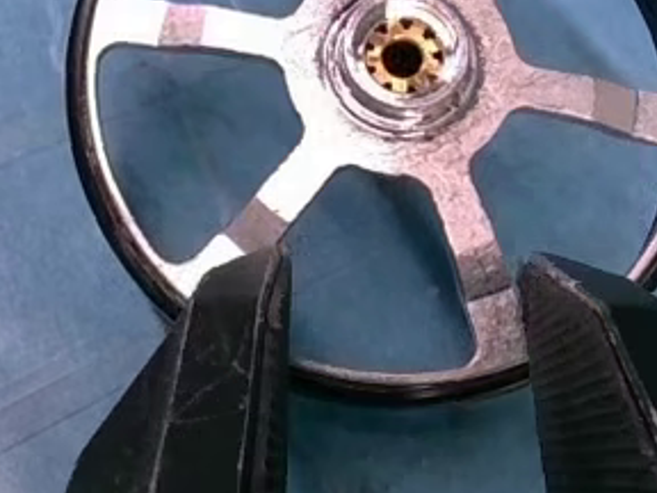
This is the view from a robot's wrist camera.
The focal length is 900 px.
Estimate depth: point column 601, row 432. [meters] 0.077 m.
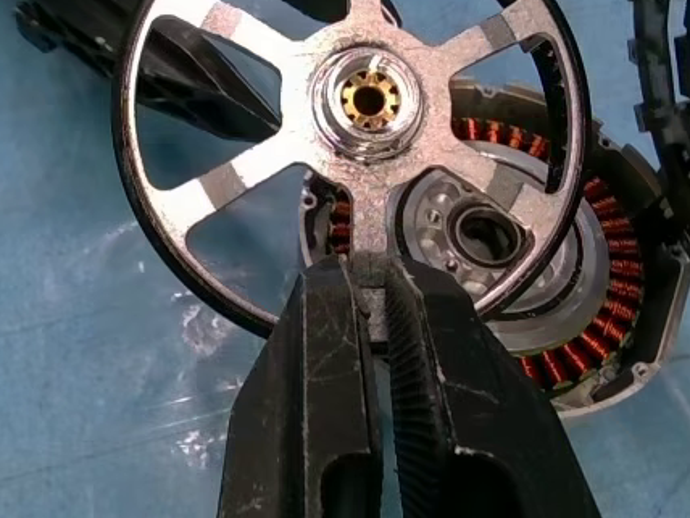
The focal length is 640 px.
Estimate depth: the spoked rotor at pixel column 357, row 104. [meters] 0.097 m.
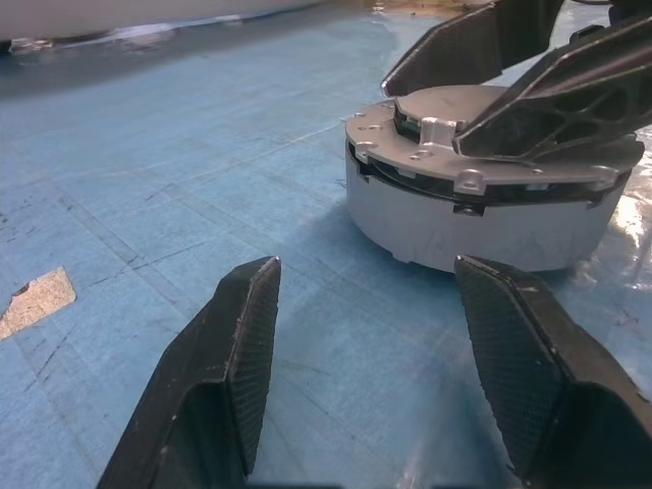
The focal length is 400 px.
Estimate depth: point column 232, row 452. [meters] 0.068 m.
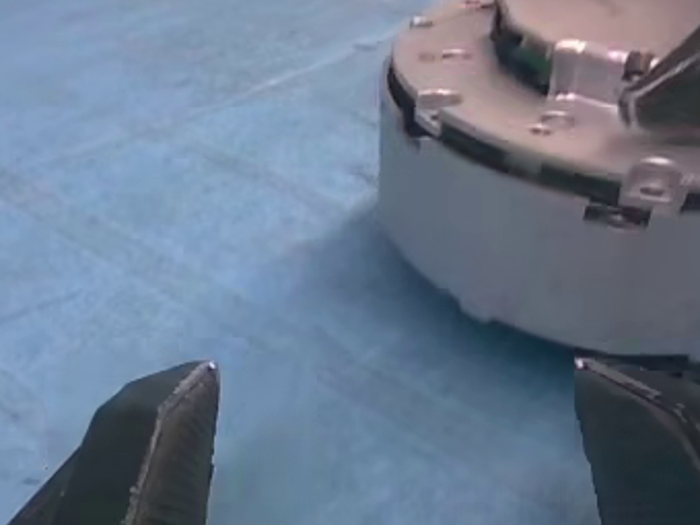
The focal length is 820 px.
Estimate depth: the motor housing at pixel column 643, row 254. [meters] 0.109 m.
